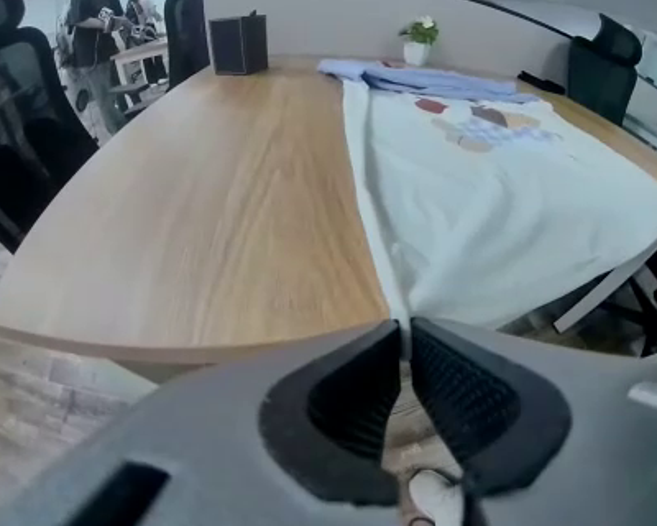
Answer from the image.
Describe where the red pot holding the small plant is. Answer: The small plant's pot is white, not red, and it stands near the far edge of the table.
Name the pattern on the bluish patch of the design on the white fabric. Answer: Checked, in blue and white
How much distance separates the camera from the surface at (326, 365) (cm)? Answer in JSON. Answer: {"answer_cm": 7.9}
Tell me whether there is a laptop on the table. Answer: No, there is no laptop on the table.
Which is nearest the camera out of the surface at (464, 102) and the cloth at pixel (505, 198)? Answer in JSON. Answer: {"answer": "cloth at pixel (505, 198)"}
